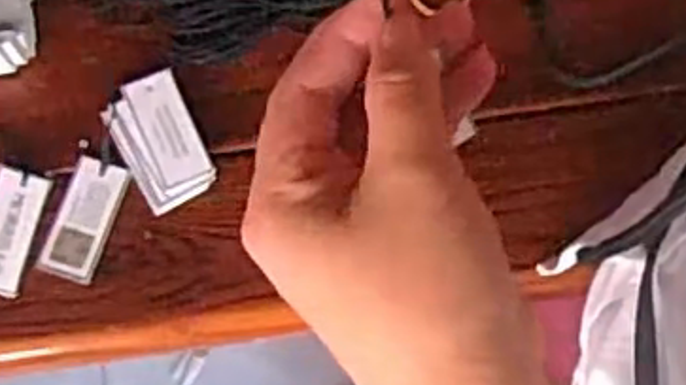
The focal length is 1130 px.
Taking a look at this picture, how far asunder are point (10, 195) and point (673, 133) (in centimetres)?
32.1

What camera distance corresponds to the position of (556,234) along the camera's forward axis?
546 mm

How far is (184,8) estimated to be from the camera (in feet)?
1.849

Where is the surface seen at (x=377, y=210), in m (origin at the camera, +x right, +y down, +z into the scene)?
(0.009, 0.004, 0.283)

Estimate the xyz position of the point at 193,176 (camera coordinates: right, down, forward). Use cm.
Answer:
(-7.2, -0.8, 54.3)

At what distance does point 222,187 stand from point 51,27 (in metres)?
0.119

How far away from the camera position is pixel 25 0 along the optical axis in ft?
1.789

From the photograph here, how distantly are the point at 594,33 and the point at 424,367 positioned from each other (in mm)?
332

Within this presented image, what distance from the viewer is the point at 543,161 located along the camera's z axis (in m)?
0.557

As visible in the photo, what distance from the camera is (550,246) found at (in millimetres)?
544

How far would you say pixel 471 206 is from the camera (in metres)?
0.282

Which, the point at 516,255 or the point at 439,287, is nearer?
the point at 439,287

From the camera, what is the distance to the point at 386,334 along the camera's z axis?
0.278m

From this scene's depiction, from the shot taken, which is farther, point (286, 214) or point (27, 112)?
point (27, 112)

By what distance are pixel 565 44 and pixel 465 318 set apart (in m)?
0.318

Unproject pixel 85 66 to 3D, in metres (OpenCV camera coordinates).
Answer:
(-0.128, -0.062, 0.559)

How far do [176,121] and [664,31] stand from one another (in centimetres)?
24.5

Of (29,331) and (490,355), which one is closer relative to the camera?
(490,355)

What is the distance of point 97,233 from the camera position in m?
0.539

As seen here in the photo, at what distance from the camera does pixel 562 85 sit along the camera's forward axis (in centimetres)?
56.4

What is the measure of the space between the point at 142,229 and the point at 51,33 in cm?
11.0
